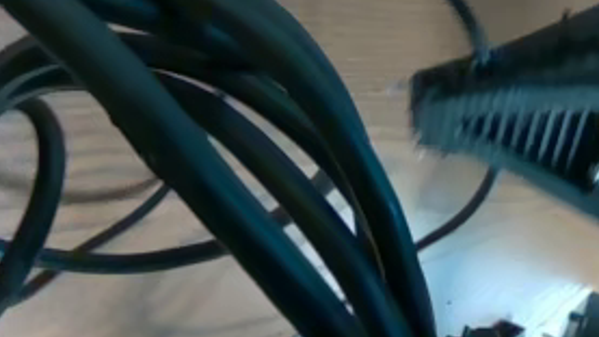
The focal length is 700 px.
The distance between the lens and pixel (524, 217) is 66 centimeters.
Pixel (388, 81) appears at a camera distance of 42 centimeters.
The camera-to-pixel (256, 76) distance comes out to 9 centimeters.
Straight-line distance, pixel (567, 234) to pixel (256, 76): 77 centimeters.
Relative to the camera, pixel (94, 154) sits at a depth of 29 centimeters.
